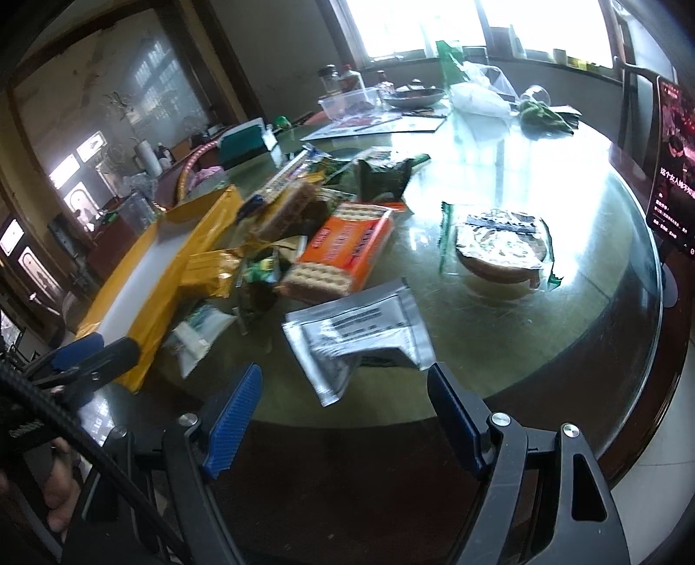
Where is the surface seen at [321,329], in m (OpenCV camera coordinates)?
(-0.014, 0.022, 0.167)

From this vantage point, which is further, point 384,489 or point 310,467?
point 310,467

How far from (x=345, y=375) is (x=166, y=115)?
73.95 inches

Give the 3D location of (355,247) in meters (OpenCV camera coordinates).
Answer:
(0.009, -0.036, 0.200)

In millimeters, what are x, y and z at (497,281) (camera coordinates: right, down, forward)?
(105, -9, 164)

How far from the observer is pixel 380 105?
60.0 centimetres

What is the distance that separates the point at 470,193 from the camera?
0.271m

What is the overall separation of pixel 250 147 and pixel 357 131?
270 mm

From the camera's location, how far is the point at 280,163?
49.5cm

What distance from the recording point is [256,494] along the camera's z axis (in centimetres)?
14.2

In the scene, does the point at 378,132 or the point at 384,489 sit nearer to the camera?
the point at 384,489

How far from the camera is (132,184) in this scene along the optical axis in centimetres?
100.4

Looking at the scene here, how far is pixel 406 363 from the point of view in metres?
0.141

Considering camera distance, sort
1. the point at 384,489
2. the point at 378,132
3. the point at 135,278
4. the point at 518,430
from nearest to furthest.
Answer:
the point at 518,430 → the point at 384,489 → the point at 135,278 → the point at 378,132

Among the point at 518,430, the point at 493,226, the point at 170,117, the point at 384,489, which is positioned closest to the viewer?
the point at 518,430

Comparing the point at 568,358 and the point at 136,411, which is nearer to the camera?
the point at 568,358

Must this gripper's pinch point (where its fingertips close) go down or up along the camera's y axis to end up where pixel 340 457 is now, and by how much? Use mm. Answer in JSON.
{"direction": "down", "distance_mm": 68}

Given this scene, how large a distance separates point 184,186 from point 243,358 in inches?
55.99

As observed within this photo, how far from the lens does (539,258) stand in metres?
0.146

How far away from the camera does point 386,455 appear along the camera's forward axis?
0.143m

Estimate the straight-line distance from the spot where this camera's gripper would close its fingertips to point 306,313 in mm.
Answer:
58

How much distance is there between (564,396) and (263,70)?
7.086 ft

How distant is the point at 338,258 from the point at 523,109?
0.518 m

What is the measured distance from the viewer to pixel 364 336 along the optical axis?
0.519 ft

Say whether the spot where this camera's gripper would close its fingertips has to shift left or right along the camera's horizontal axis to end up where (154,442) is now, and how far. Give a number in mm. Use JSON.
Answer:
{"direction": "left", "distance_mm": 61}

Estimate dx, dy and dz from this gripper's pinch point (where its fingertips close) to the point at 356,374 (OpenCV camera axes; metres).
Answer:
(0.007, 0.021, 0.056)

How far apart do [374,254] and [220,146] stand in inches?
23.59
